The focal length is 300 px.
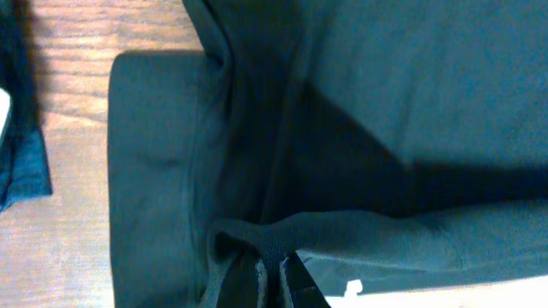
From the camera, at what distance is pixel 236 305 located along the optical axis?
60 millimetres

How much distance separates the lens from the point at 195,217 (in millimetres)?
231

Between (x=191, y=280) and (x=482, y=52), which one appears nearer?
(x=191, y=280)

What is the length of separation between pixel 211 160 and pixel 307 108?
8.6cm

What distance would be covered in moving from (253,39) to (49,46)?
0.156 m

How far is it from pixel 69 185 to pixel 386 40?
0.901ft

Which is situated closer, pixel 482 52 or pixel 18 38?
pixel 18 38

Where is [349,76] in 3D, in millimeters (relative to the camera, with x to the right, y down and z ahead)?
(61, -62, 242)

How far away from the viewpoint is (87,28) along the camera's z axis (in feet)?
0.749

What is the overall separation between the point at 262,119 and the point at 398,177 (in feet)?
0.395

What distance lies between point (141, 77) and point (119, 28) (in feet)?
0.139

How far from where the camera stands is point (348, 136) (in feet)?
0.795

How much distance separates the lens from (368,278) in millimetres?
241

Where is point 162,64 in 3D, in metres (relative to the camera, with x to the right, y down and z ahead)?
(-0.087, -0.069, 0.232)

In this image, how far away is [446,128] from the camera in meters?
0.248

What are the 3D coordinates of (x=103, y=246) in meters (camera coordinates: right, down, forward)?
(-0.132, 0.072, 0.229)

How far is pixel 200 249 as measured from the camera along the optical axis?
0.229m

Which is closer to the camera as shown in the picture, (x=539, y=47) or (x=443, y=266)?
(x=443, y=266)

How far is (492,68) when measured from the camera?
0.250 meters

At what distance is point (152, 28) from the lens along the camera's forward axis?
23.3 cm

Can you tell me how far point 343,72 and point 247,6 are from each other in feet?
0.302
